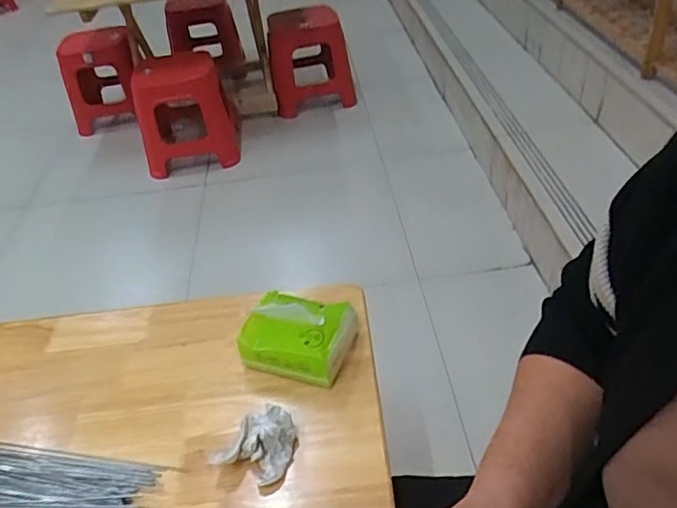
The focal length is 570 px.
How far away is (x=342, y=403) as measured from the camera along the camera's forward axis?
546 mm

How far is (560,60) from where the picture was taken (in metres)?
1.688

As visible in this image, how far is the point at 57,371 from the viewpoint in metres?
0.617

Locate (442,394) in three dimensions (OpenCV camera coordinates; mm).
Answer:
(249, 337, 1369)

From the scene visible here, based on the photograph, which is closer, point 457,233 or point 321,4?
point 457,233

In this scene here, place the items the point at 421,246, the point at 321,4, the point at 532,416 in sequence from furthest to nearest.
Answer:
1. the point at 321,4
2. the point at 421,246
3. the point at 532,416

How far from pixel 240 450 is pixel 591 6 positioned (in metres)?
1.840

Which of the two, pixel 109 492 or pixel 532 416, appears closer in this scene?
pixel 532 416

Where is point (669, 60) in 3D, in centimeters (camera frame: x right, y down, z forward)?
(81.1, -47.4, 139.8)

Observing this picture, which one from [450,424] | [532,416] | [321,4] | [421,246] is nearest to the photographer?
[532,416]

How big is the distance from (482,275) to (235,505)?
103.4 centimetres

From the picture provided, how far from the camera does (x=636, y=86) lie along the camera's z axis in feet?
4.698

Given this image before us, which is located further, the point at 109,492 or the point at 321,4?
the point at 321,4

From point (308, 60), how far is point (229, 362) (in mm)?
1805

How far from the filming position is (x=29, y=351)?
641 mm

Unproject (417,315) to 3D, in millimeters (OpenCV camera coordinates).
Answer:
(191, 149, 1382)

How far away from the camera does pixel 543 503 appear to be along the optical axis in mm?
373

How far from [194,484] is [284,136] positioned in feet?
5.364

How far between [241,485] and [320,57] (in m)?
1.956

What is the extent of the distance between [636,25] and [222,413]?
1.549 metres

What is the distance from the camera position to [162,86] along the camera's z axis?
5.898 feet

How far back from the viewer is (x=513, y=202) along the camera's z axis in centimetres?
146.7

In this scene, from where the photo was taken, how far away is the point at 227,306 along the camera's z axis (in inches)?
26.01
